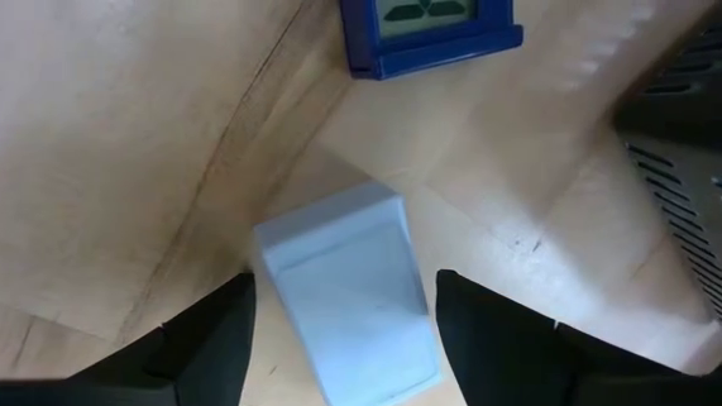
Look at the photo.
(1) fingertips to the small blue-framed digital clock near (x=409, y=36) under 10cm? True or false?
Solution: true
